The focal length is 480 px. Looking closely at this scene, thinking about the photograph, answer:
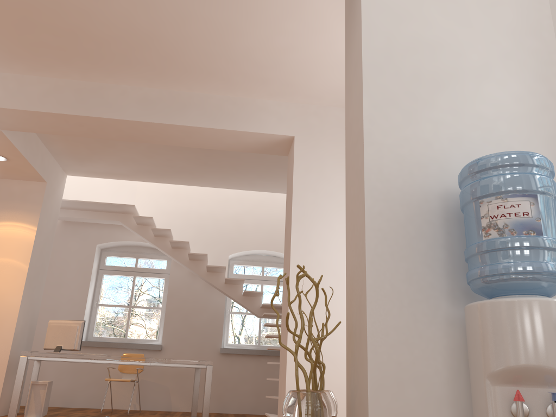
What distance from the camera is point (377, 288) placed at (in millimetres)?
2111

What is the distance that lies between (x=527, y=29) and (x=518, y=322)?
1.81 metres

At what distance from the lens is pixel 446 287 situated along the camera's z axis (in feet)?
7.06

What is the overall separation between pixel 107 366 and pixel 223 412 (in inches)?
79.4

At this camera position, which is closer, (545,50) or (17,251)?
(545,50)

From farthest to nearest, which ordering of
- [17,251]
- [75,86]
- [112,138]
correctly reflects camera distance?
1. [17,251]
2. [112,138]
3. [75,86]

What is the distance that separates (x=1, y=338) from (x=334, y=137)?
4.73m

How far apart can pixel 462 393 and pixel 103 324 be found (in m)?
9.20

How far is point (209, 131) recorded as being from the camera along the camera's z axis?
5046 millimetres

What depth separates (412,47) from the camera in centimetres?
256

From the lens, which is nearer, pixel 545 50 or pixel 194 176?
pixel 545 50

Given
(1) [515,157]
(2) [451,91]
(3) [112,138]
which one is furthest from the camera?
(3) [112,138]

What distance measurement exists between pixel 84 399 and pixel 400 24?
7366 millimetres

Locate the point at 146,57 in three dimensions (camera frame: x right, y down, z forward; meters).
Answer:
(-1.25, -1.43, 4.55)

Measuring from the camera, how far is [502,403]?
1.68 m

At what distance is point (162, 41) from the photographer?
4.33 meters

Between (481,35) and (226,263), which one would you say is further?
(226,263)

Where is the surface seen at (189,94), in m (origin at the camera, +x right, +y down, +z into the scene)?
(-0.94, -1.21, 5.08)

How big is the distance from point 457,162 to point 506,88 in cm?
56

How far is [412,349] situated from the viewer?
2.04 m

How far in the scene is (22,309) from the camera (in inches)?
243

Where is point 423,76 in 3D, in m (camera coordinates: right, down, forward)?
(0.76, -0.69, 2.51)

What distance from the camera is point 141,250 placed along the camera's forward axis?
879cm
